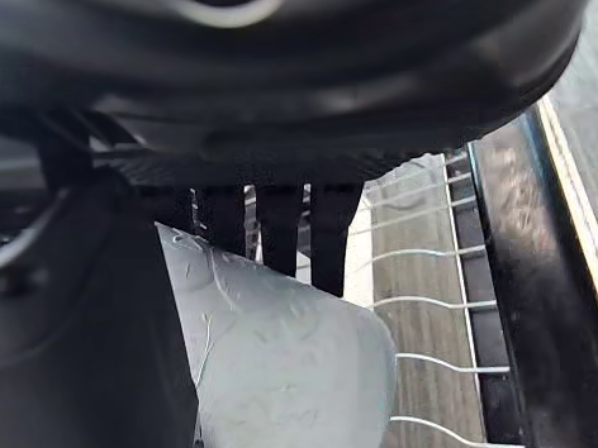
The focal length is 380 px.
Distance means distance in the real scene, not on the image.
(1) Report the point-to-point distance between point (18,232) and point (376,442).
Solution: About 10.5 centimetres apart.
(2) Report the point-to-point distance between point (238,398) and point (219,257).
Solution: About 3.8 centimetres apart.
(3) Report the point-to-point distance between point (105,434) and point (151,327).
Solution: About 1.6 centimetres apart.
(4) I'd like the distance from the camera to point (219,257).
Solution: I'd estimate 11.0 centimetres.
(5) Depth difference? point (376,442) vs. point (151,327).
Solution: Estimated 4.7 centimetres.
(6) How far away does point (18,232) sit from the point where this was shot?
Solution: Approximately 4.8 centimetres.
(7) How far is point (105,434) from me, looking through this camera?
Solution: Depth: 5.5 centimetres.
